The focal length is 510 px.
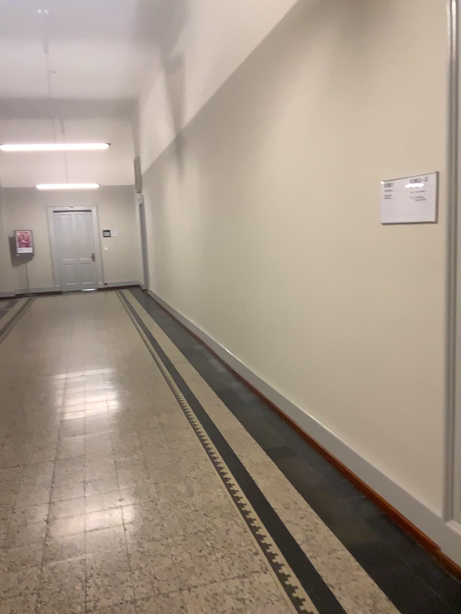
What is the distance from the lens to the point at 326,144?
3.13 meters

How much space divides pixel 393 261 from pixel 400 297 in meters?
0.19

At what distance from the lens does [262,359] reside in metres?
4.57

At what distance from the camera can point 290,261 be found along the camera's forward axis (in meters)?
3.79

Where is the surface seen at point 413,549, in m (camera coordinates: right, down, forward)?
(0.86, 1.17, 2.39)

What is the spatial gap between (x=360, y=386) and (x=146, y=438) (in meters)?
1.73

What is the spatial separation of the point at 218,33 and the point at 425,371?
3956 millimetres

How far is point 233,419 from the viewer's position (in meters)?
4.14

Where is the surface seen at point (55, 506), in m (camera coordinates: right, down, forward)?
(-1.00, 1.18, 2.92)

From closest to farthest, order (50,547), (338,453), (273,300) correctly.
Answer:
1. (50,547)
2. (338,453)
3. (273,300)

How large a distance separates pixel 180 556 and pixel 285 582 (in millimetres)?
525

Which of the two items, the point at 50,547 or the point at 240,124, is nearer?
the point at 50,547

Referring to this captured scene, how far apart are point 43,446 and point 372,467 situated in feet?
7.78

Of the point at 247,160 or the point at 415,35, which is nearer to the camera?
the point at 415,35

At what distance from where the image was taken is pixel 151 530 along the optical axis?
2645 millimetres

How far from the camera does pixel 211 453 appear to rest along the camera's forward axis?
3561 millimetres

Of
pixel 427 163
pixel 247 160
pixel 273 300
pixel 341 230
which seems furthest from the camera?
pixel 247 160

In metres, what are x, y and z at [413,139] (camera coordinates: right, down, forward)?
(0.83, -0.73, 2.31)

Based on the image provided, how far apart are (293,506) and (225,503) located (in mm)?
379

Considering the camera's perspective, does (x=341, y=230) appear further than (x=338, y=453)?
No

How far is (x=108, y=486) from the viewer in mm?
3117

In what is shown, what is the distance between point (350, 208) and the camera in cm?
291

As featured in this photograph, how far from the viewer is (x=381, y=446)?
9.08 feet
